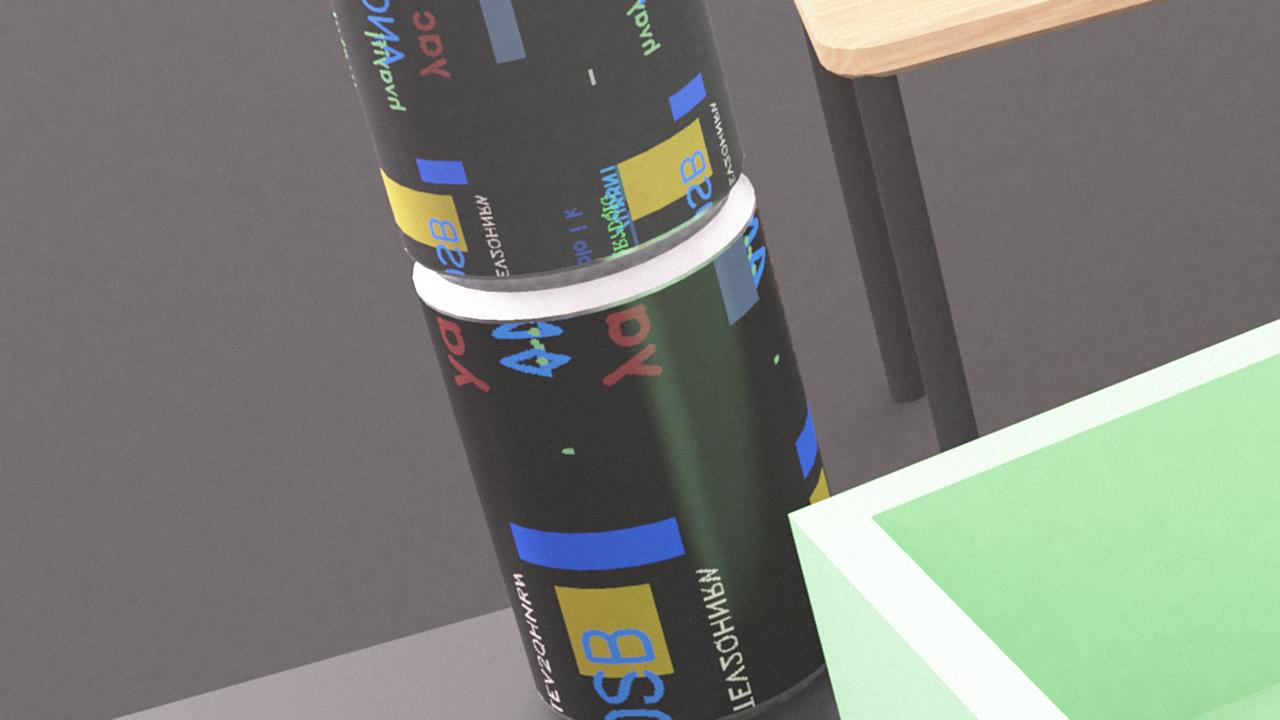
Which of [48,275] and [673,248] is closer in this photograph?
[673,248]

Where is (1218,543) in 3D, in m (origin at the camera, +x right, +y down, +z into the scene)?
(0.115, 0.037, 0.726)

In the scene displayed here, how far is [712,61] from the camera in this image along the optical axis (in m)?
0.74

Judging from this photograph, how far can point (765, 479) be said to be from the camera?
2.510ft

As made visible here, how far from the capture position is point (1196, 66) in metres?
3.28

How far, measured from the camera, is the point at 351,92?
3.73 m

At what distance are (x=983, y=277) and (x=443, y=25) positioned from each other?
7.619 feet

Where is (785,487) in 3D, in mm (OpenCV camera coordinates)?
(31, 27, 771)

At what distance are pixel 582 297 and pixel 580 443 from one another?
33 mm

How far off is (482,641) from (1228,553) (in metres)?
0.19

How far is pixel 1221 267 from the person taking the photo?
2.92m

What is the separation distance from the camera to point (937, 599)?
664 millimetres

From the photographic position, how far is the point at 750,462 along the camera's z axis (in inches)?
29.97

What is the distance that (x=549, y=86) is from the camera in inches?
28.19

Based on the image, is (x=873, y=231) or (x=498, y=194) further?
(x=873, y=231)

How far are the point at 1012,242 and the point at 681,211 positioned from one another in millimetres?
2340

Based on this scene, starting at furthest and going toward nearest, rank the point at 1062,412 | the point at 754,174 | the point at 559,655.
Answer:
the point at 754,174 → the point at 559,655 → the point at 1062,412
